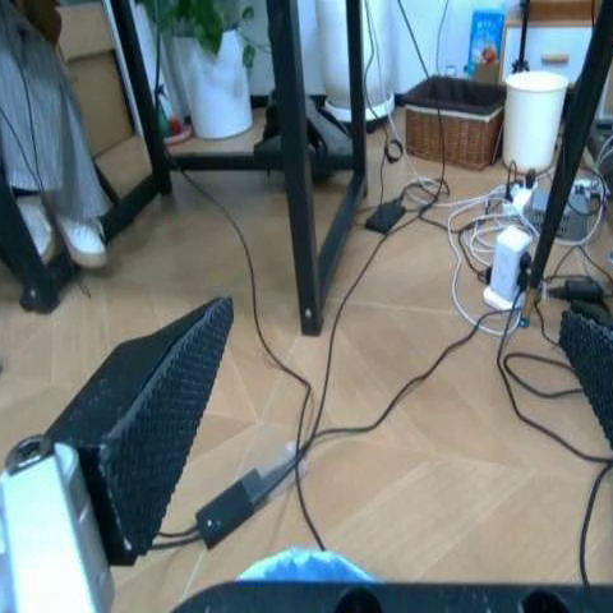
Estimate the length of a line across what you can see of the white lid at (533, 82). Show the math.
Real size: about 23.2 cm
Opposite edges: (506, 82), (567, 82)
Size in the image = 567 - 506 = 61 px
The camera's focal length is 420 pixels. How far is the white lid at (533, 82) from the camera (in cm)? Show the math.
Depth = focal length * real size / size in the image = 420 * 23.2 / 61 = 159.7 cm
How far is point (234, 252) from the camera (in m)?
1.451
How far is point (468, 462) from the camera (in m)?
0.836
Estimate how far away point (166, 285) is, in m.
1.333
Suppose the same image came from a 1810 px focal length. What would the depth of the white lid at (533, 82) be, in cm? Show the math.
Depth = focal length * real size / size in the image = 1810 * 23.2 / 61 = 688.4 cm
